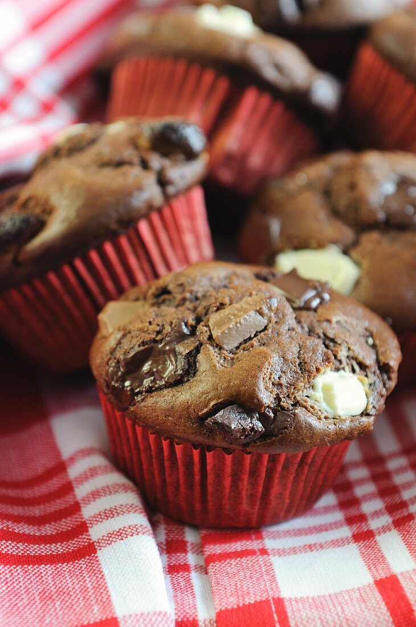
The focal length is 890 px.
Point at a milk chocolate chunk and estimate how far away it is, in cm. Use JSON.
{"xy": [241, 320], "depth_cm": 21.2}
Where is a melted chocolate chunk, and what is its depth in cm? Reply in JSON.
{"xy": [153, 365], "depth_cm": 21.2}
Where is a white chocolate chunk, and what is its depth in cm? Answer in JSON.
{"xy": [321, 267], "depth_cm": 25.2}
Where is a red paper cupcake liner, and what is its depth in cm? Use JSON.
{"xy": [219, 477], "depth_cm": 21.7}
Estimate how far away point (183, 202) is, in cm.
26.2
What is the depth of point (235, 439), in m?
0.199
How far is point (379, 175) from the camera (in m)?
0.266
